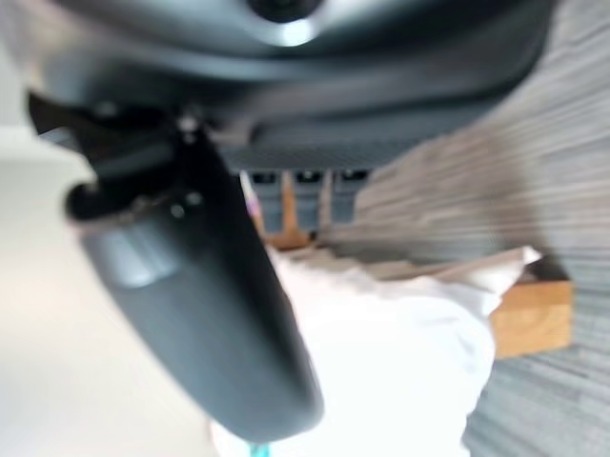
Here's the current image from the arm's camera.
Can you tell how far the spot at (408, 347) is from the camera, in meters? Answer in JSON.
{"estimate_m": 0.380}
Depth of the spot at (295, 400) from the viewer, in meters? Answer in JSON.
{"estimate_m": 0.096}
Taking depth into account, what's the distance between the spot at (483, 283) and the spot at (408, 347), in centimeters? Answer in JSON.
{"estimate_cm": 16.8}
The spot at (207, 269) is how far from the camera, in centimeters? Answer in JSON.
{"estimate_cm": 6.8}
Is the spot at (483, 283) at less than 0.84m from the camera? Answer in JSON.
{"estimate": true}
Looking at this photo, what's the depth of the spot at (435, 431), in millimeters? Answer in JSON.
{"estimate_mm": 372}
